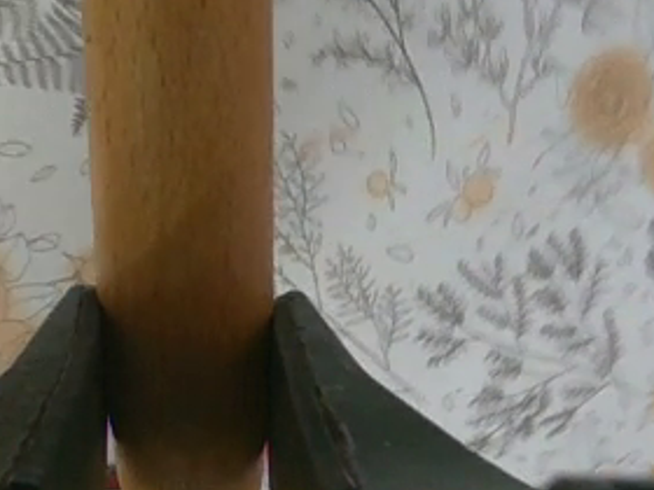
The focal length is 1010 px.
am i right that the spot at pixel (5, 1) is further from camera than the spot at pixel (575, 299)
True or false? false
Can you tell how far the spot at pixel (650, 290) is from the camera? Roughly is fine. 444 mm
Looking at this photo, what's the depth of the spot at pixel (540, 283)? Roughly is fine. 423 mm
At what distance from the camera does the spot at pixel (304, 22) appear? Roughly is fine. 355 mm
